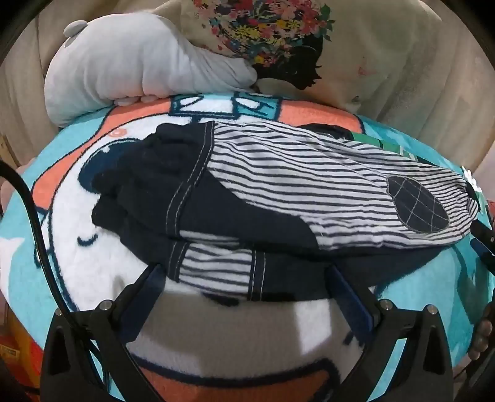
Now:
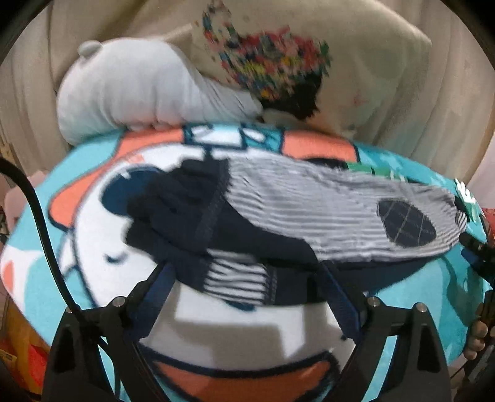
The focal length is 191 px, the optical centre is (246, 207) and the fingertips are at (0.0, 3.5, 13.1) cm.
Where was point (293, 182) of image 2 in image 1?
[289, 148]
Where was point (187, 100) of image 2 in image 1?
[175, 69]
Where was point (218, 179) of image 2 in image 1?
[200, 145]
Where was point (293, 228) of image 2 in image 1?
[289, 204]
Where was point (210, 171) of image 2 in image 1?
[190, 136]
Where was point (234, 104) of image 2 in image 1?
[226, 72]
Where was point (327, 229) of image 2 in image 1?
[329, 206]
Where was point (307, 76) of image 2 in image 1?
[307, 40]
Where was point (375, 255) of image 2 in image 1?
[387, 240]
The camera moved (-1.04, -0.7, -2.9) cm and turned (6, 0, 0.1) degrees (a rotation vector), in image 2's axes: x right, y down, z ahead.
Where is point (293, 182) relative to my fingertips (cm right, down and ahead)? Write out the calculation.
In image 1: (289, 148)
Lens distortion: too large to triangulate
Estimated depth ≈ 18.6 cm
Right of the camera ≈ 4.8 cm
Down from the camera ≈ -2.5 cm
Offset = (right, down, depth) - fingertips = (4.8, -2.5, 18.6) - (0.0, 3.5, 13.1) = (4.8, -6.0, 5.5) cm
Would the fingertips close on that exact spot? no
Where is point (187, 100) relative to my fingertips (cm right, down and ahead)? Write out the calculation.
In image 1: (175, 69)
Lens distortion: too large to triangulate
Estimated depth ≈ 25.2 cm
Right of the camera ≈ -9.1 cm
Down from the camera ≈ -16.6 cm
Offset = (right, down, depth) - fingertips = (-9.1, -16.6, 25.2) - (0.0, 3.5, 13.1) = (-9.1, -20.1, 12.1) cm
Would the fingertips close on that exact spot? no
